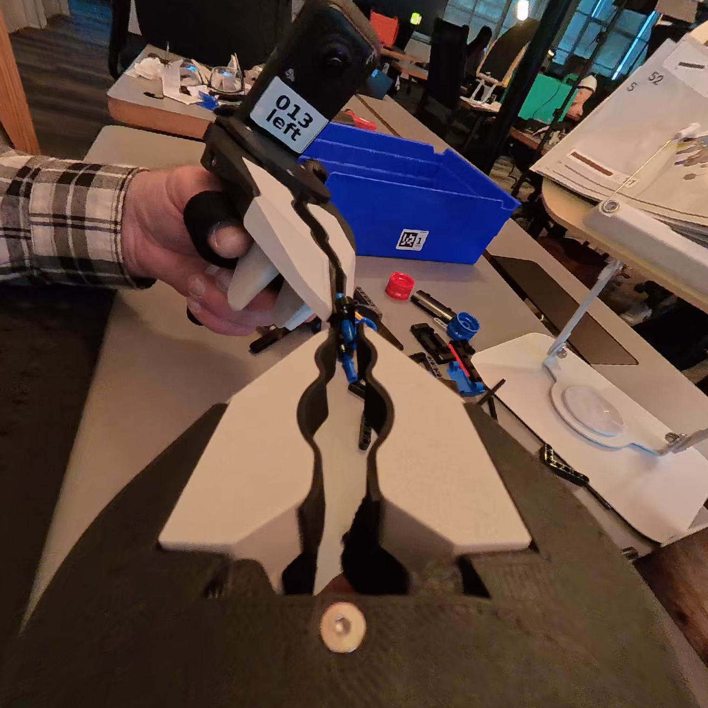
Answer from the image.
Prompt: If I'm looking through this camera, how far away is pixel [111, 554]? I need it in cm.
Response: 6 cm

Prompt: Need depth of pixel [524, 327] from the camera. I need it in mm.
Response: 492 mm

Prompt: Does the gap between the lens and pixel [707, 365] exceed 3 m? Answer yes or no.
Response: No

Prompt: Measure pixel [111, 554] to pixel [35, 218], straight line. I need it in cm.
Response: 28 cm

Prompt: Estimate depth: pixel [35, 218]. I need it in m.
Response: 0.25 m

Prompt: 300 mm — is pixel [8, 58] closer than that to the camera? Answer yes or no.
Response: No

